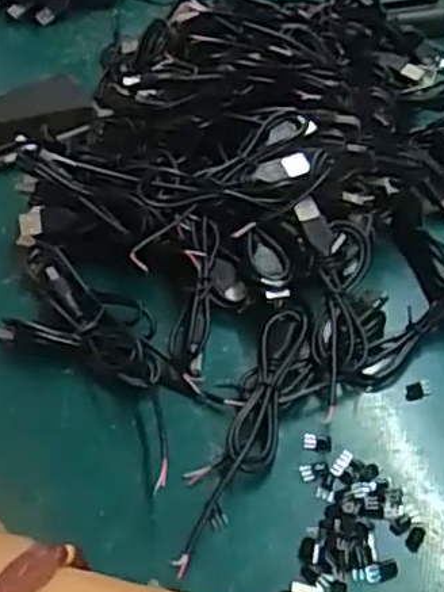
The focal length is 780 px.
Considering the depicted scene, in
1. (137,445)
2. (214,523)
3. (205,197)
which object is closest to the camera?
(214,523)

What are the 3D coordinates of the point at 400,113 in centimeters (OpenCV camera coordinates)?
(10.3, -10.6, 44.7)

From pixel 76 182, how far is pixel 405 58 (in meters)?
0.220

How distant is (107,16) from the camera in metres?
0.626

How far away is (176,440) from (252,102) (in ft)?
0.649

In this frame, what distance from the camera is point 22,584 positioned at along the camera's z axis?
0.659 ft

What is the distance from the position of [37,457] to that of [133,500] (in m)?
0.055

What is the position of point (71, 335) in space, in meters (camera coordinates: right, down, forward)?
(-0.073, 0.019, 0.376)

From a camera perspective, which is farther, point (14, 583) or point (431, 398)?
point (431, 398)

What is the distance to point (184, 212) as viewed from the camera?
39.7cm

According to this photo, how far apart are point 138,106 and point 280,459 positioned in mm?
230

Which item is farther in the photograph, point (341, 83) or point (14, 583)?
point (341, 83)

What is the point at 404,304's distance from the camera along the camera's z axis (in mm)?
385

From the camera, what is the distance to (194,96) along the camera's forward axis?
45.2cm

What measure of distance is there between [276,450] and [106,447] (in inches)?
3.04

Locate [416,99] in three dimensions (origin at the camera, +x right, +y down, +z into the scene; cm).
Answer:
(11.3, -11.5, 45.2)

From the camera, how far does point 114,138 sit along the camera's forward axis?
461 mm

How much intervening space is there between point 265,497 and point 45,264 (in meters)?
0.170

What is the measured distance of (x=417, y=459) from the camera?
338 mm

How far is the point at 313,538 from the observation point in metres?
0.317

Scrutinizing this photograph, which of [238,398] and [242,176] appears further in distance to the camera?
[242,176]

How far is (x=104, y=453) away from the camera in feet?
1.166

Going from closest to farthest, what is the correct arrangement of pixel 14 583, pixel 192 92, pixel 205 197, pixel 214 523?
pixel 14 583 → pixel 214 523 → pixel 205 197 → pixel 192 92
